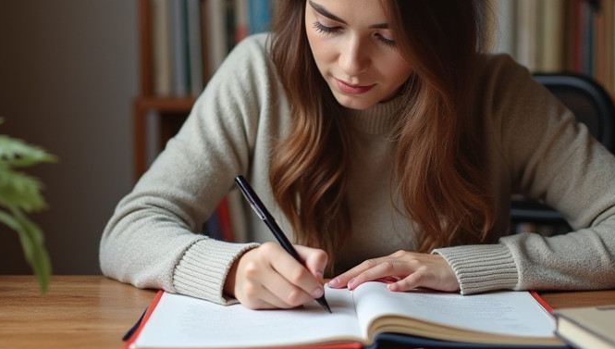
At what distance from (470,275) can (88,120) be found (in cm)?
152

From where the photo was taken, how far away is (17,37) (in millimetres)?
2298

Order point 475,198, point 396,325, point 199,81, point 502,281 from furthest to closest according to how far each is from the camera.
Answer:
point 199,81, point 475,198, point 502,281, point 396,325

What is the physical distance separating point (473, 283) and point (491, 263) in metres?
0.05

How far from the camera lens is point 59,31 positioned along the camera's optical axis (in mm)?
2321

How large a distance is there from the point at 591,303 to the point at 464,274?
0.53 feet

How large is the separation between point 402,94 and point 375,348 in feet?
1.96

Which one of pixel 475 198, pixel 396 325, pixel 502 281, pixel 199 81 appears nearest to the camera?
pixel 396 325

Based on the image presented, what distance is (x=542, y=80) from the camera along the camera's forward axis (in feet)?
5.52

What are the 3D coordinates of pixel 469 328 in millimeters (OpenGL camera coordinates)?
(172, -163, -923)

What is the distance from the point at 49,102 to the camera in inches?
92.1

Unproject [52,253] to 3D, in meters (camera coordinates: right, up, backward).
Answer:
(-0.71, -0.22, -2.41)

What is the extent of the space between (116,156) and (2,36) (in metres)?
0.44

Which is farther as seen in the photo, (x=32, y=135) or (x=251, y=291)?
(x=32, y=135)

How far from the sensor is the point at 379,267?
3.58 ft

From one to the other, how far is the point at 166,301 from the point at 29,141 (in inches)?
55.9

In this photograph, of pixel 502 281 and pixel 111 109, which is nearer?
pixel 502 281

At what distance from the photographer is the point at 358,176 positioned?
1450mm

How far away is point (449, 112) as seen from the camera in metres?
1.31

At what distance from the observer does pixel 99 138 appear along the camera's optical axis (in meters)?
2.38

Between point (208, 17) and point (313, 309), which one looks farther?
point (208, 17)

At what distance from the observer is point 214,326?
3.15 ft

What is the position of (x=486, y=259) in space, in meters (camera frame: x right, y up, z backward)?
(0.24, -0.11, -1.15)
